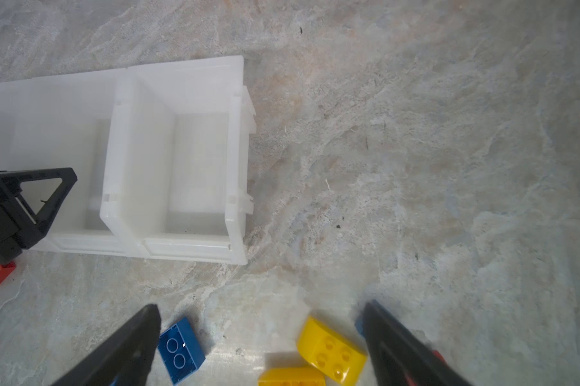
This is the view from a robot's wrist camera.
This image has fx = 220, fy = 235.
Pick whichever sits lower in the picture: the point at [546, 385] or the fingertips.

The point at [546, 385].

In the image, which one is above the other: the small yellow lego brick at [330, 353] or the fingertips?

The fingertips.

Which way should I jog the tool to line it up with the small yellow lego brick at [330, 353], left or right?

Right.

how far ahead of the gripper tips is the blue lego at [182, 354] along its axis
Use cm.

About 6.9 cm.

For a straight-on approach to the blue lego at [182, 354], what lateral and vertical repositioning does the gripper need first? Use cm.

Left 8.1 cm, then down 15.3 cm.

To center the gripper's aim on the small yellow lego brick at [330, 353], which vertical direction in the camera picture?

Down.

